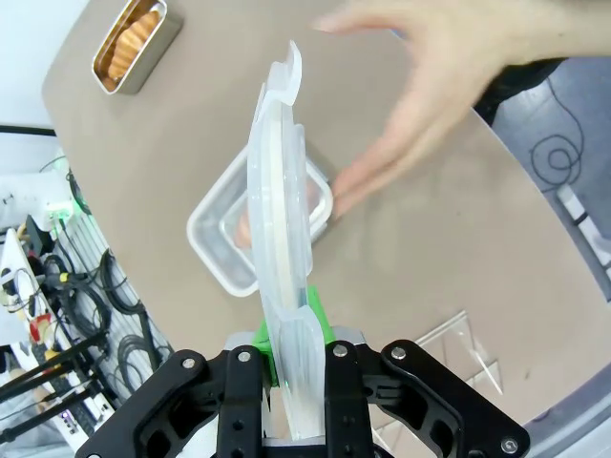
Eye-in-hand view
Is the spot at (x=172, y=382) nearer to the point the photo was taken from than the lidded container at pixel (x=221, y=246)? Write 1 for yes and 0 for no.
1
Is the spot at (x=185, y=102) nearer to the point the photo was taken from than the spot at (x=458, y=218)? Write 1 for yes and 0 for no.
0
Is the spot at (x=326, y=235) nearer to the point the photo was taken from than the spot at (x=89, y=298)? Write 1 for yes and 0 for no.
1
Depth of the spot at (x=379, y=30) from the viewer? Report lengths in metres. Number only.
0.383
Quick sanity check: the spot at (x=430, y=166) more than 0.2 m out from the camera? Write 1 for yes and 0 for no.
1
